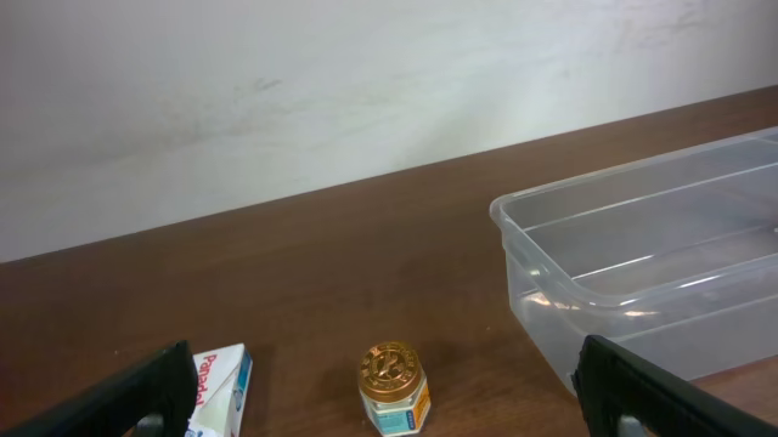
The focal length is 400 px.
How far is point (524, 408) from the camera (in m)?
0.257
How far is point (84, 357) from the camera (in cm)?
37.5
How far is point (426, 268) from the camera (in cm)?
40.5
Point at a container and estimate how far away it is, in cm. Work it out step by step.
Position in the image: (393, 378)
Opposite edges: (361, 396), (425, 383)
Span in the image = √((425 − 361)² + (396 − 383)²) = 65 px
True span ≈ 4.0 cm
Depth = focal length × true span ÷ span in the image = 400 × 4.0 ÷ 65 = 24.6 cm
